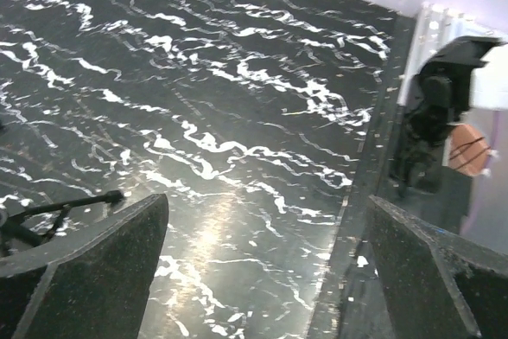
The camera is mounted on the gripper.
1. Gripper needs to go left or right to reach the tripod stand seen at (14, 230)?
Confirmed: left.
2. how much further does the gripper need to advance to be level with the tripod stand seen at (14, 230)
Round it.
The tripod stand seen at (14, 230) is 0.07 meters ahead.
